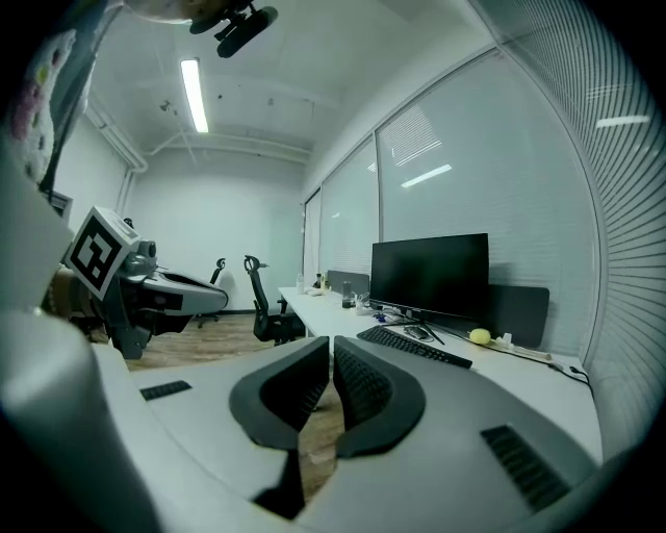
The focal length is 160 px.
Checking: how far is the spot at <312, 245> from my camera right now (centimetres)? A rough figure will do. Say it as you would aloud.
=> Two hundred seventy-four centimetres.
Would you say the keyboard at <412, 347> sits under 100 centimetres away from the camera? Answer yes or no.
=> Yes.
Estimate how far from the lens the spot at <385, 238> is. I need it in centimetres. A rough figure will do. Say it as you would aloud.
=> One hundred seventeen centimetres.
